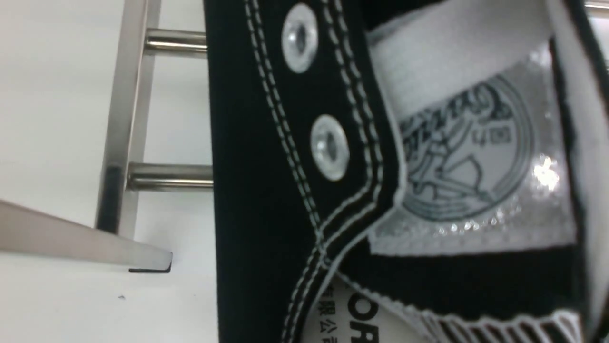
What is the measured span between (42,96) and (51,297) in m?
0.116

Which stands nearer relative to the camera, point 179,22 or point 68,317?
point 68,317

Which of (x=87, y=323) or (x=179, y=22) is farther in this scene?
(x=179, y=22)

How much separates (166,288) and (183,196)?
0.052 metres

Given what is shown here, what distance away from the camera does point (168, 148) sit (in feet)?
0.838

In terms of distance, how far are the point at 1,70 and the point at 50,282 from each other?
13.1 cm

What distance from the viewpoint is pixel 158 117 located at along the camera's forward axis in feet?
0.850

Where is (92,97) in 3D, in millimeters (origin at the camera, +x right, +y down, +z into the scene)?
(-128, -48, 259)

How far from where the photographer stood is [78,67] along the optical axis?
26.2 centimetres

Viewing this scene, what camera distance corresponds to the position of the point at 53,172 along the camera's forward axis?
0.246 m

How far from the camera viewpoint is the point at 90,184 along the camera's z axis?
0.807 ft

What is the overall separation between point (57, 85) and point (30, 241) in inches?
7.77

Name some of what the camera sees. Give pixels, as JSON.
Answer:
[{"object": "printed label", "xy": [466, 142]}]

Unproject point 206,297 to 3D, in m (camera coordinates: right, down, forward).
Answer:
(-0.055, 0.067, 0.237)

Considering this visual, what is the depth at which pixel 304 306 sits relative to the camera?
0.275 ft

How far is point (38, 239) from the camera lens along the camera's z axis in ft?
0.325

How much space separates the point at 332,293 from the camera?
0.083 metres
